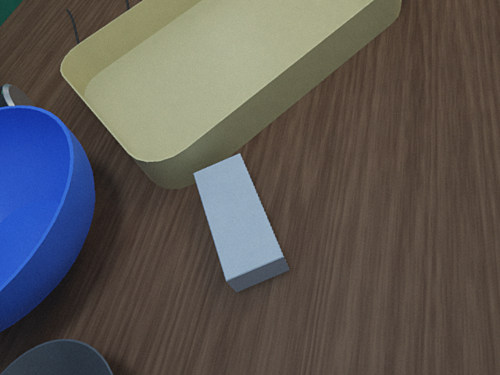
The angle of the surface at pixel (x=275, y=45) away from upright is 90 deg.
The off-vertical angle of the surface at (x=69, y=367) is 34 deg.
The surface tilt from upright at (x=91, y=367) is 34 deg.
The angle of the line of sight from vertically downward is 35 deg.
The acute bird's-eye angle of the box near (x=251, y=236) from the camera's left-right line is 71 deg.
